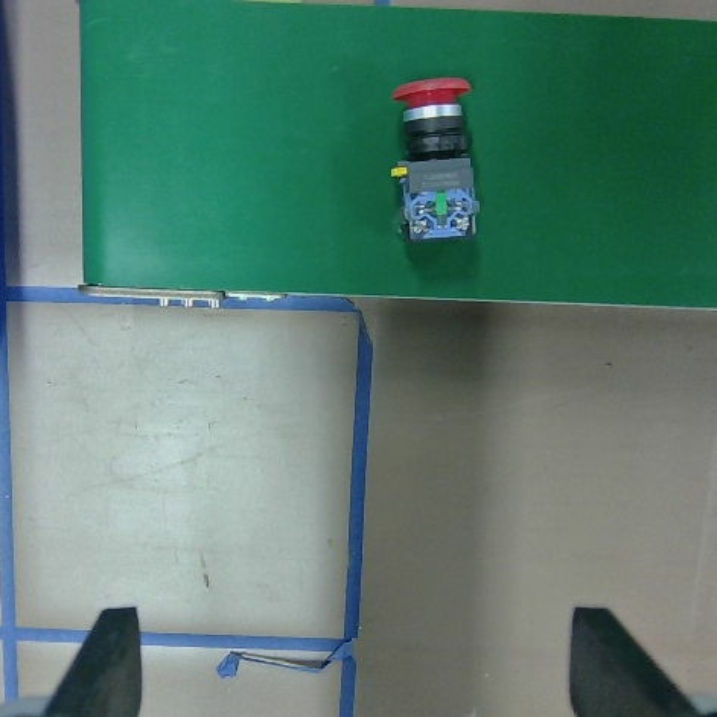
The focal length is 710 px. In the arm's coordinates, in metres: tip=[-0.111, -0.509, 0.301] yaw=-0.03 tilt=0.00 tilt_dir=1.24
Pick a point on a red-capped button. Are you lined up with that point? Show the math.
Red-capped button: pixel (422, 92)
Going straight down, the gripper lands at: (329, 403)
Error right in the image ~ 0.048 m
Error up in the image ~ 0.174 m
Image right, in the arm's axes = (cos(yaw), sin(yaw)) = (cos(-0.03), sin(-0.03)) = (1.000, -0.030)
Image up, in the arm's axes = (-sin(yaw), cos(yaw)) = (0.030, 1.000)
Move = error right * image right + error up * image up = 0.048 * (1.000, -0.030) + 0.174 * (0.030, 1.000) = (0.053, 0.173) m
Goal = tip + move = (-0.111, -0.509) + (0.053, 0.173) = (-0.058, -0.336) m
Distance to move = sqrt(0.053**2 + 0.173**2) = 0.181 m
Lined up (within 0.02 m)? 0.181 >= 0.02, so no
